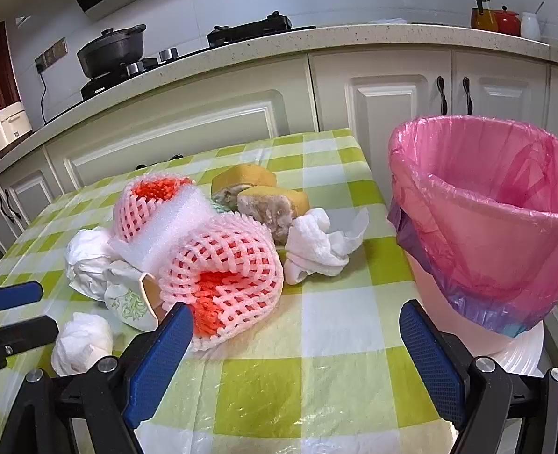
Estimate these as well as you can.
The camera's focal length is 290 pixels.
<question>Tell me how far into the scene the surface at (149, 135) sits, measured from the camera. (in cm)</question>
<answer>About 58.2 centimetres.</answer>
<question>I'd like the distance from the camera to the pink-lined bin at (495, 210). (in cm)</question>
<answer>About 14.8 centimetres.</answer>
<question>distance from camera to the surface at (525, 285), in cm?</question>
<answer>About 16.5 centimetres.</answer>
